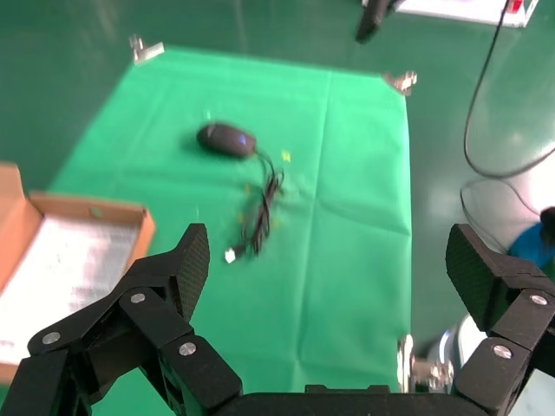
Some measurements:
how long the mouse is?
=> Maybe 0.094 m.
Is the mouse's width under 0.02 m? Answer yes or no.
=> no
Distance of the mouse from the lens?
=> Roughly 0.600 m.
